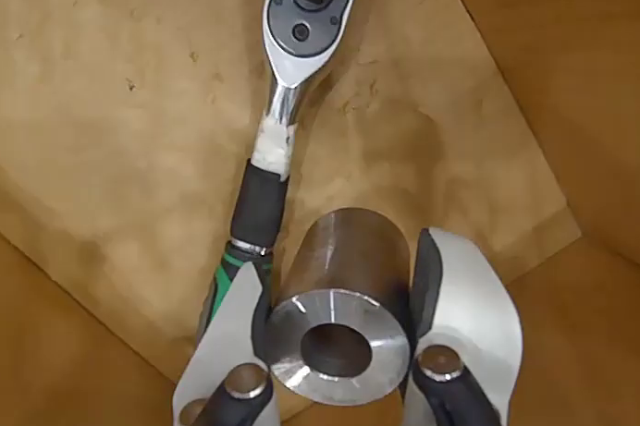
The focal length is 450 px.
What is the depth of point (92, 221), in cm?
19.7
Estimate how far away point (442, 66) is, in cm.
18.4
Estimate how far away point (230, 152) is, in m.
0.190
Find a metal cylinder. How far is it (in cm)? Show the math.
Position in the image: (338, 333)
Edges: (276, 306), (408, 306)
Size in pixels = 408 - 276 = 132 px
Real size: about 3.1 cm
Distance from the camera = focal length * real size / size in pixels = 450 * 3.1 / 132 = 10.6 cm
